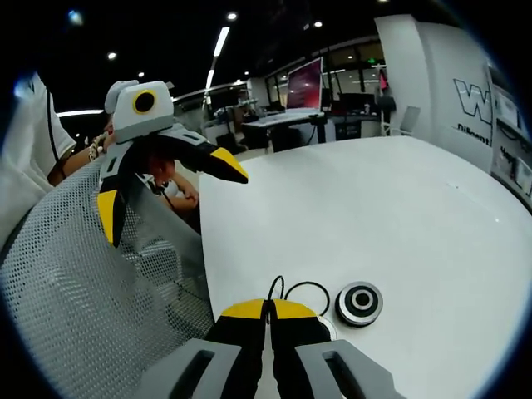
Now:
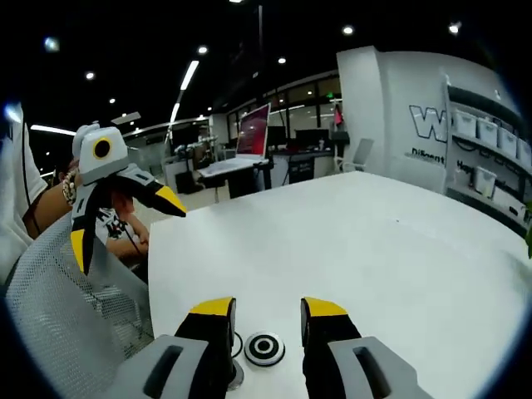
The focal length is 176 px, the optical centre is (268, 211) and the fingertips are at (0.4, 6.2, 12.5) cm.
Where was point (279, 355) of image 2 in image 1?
[376, 314]
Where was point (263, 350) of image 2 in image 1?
[361, 305]
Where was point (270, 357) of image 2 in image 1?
[368, 315]
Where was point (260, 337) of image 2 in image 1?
[358, 288]
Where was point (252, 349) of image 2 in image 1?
[348, 303]
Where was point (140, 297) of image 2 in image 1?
[191, 250]
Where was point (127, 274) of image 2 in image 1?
[179, 224]
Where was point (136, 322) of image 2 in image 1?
[179, 280]
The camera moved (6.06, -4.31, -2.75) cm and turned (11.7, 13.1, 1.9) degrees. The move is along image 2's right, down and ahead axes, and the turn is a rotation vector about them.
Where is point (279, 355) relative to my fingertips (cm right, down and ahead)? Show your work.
Match in image 1: (376, 314)
Lens distortion: too large to triangulate
Depth by eye ≈ 13.7 cm
Right of the camera ≈ 1.2 cm
Down from the camera ≈ 15.0 cm
Offset = (right, down, depth) - fingertips = (1.2, 15.0, 13.7) - (0.4, 6.2, 12.5) = (0.8, 8.8, 1.2) cm
Between the fingers? no
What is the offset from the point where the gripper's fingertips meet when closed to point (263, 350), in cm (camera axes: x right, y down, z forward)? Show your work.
Match in image 1: (361, 305)
Lens distortion: too large to triangulate
Depth by eye ≈ 14.2 cm
Right of the camera ≈ -0.5 cm
Down from the camera ≈ 14.6 cm
Offset = (right, down, depth) - fingertips = (-0.5, 14.6, 14.2) - (0.4, 6.2, 12.5) = (-0.9, 8.4, 1.7) cm
Between the fingers? no
